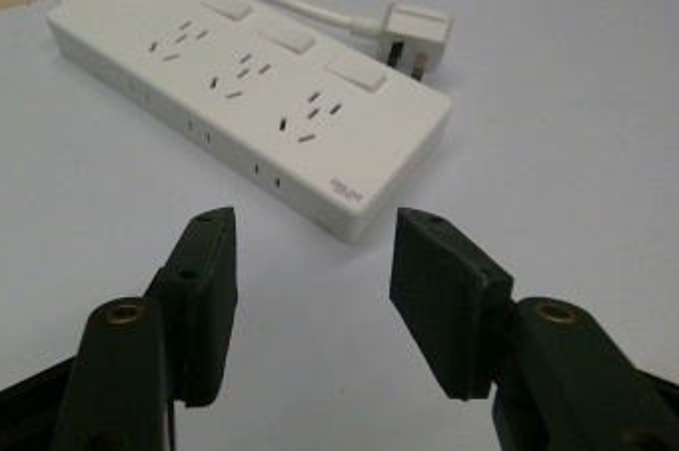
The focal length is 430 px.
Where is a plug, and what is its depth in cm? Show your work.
Location: (416, 32)
Opposite edges: (381, 27), (443, 50)
Apparent size = √((443 − 381)² + (50 − 27)²) = 66 px
Physical size ≈ 3.5 cm
Depth = focal length × physical size / apparent size = 430 × 3.5 / 66 = 22.8 cm
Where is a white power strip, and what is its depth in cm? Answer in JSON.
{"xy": [312, 118], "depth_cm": 20.4}
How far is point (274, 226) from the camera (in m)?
0.20
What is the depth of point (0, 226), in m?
0.20
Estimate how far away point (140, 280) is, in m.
0.19
